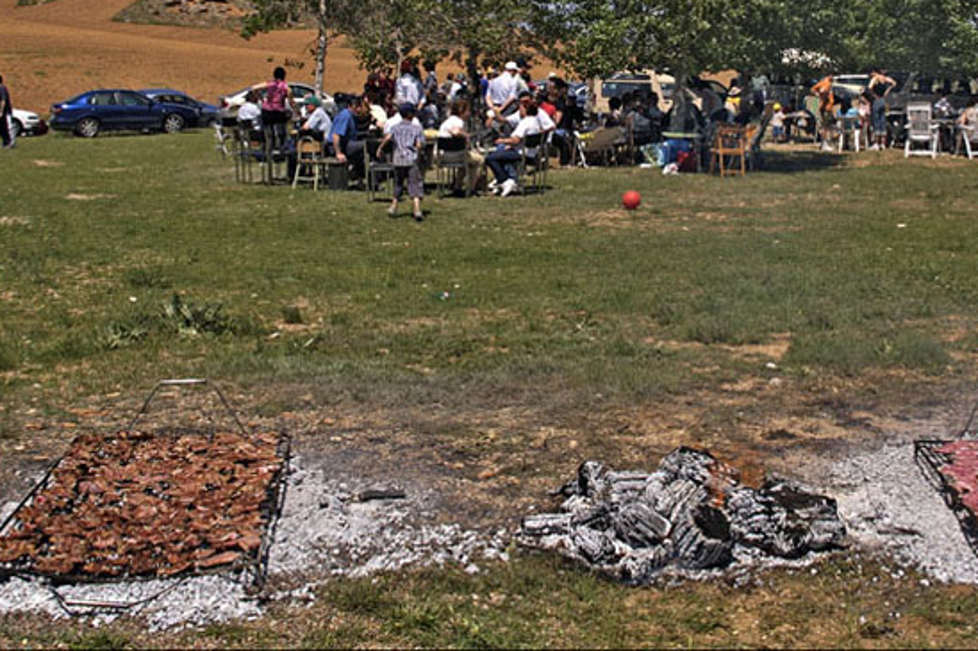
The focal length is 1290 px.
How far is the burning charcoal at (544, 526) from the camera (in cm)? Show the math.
Opposite edges: (519, 527), (569, 521)
True size ≈ 23.2 cm
Size in the image = √((569 − 519)² + (527 − 521)²) = 50 px
Distance = focal length × true size / size in the image = 1290 × 23.2 / 50 = 598.6 cm
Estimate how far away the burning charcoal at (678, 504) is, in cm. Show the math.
Opposite edges: (648, 492), (706, 492)
True size ≈ 27.0 cm
Size in the image = 706 − 648 = 58 px
Distance = focal length × true size / size in the image = 1290 × 27.0 / 58 = 600.5 cm
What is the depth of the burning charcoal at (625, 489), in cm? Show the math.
Opposite edges: (607, 476), (649, 476)
True size ≈ 20.6 cm
Size in the image = 649 − 607 = 42 px
Distance = focal length × true size / size in the image = 1290 × 20.6 / 42 = 632.7 cm
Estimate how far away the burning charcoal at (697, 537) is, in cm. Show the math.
Opposite edges: (702, 504), (702, 570)
True size ≈ 29.9 cm
Size in the image = 570 − 504 = 66 px
Distance = focal length × true size / size in the image = 1290 × 29.9 / 66 = 584.4 cm
